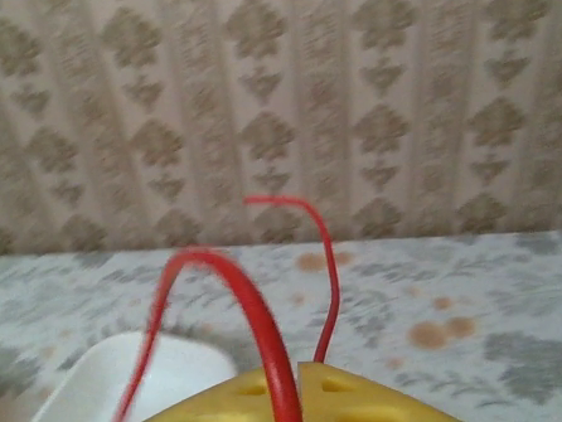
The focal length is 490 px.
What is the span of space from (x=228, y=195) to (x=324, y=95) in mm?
191

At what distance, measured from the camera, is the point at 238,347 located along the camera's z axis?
55.6 centimetres

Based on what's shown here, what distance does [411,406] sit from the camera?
73 millimetres

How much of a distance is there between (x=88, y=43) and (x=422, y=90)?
38.9 cm

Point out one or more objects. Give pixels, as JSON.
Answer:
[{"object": "single red wire", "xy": [263, 324]}]

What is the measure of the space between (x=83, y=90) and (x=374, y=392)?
0.594 m

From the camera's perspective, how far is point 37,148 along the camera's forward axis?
636mm

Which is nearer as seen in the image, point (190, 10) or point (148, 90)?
point (190, 10)

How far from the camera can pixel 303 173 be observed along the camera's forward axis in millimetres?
647

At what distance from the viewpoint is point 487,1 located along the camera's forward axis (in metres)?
0.514

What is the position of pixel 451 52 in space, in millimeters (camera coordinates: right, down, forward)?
(192, -179, 547)

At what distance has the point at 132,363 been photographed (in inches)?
20.00

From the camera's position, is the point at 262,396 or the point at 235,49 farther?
the point at 235,49

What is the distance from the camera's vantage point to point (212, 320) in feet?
1.940

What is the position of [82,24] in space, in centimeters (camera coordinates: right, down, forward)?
(-22.1, -20.7, 54.3)

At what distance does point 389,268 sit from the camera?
63.5cm

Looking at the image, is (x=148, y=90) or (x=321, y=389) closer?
(x=321, y=389)

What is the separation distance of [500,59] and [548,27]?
0.057 meters
